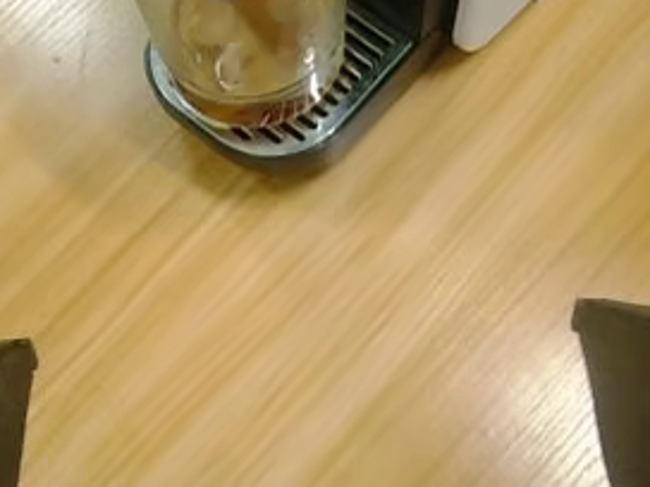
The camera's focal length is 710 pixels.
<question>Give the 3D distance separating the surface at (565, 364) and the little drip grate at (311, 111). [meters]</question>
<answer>That's roughly 0.126 meters.</answer>
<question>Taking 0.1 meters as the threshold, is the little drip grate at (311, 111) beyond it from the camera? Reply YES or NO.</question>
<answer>YES.</answer>
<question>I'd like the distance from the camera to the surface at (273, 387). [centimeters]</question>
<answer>24.5 centimeters.</answer>
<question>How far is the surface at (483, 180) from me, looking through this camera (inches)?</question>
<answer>It's about 11.0 inches away.</answer>
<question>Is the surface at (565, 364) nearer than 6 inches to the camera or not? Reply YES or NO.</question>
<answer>NO.</answer>
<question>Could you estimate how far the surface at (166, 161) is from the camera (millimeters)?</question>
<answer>Around 286 millimeters.</answer>
